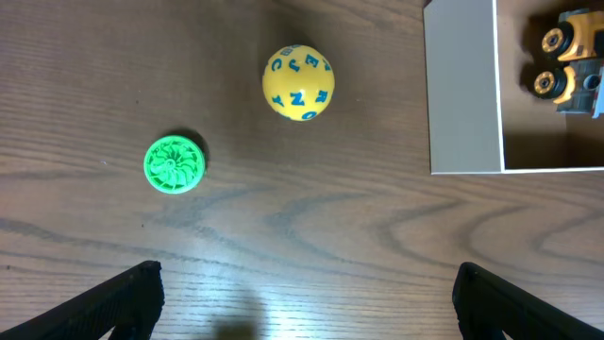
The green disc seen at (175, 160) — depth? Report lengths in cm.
26.9 cm

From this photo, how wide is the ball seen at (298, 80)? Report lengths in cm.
6.1 cm

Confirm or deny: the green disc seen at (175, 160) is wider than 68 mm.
No

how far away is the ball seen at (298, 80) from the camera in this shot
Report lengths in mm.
251 mm

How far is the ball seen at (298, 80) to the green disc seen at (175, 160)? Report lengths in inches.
5.0 in

